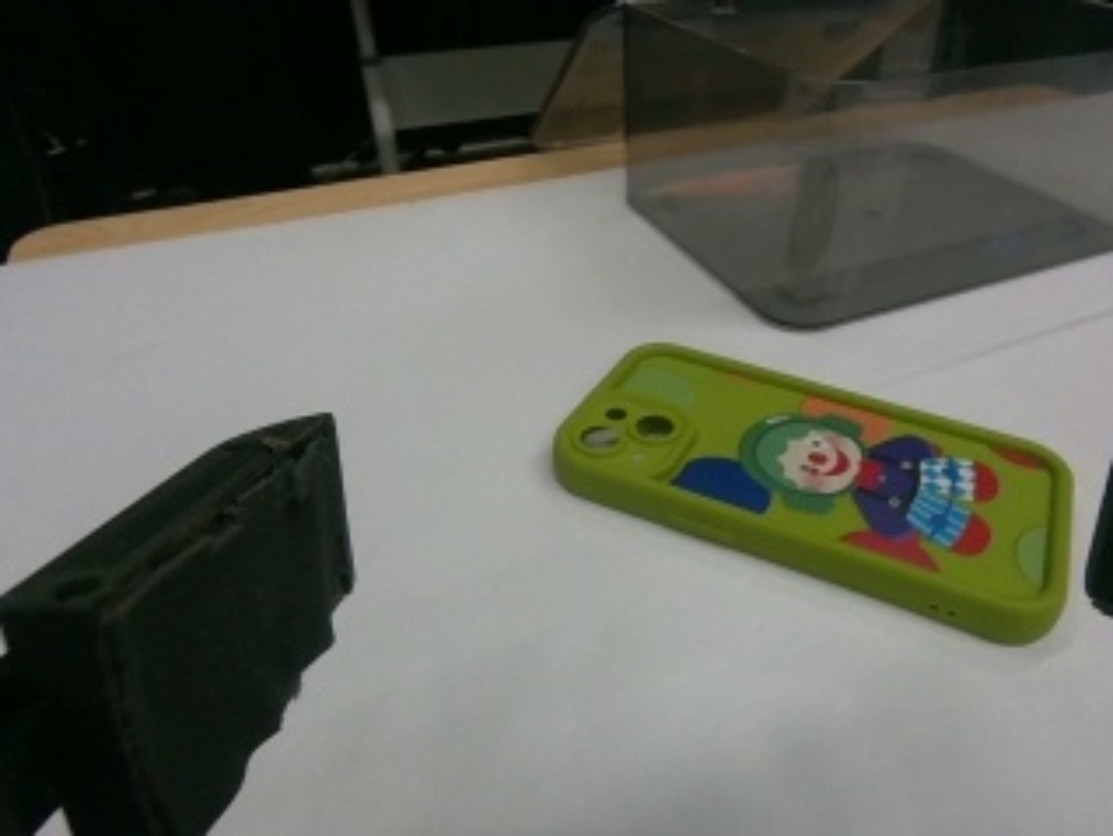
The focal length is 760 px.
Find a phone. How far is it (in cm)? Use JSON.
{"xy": [901, 501], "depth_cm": 22.2}
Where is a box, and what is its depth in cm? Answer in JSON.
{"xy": [897, 148], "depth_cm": 27.7}
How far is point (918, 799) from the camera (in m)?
0.166
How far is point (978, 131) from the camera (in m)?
0.290
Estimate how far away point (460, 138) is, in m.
1.696
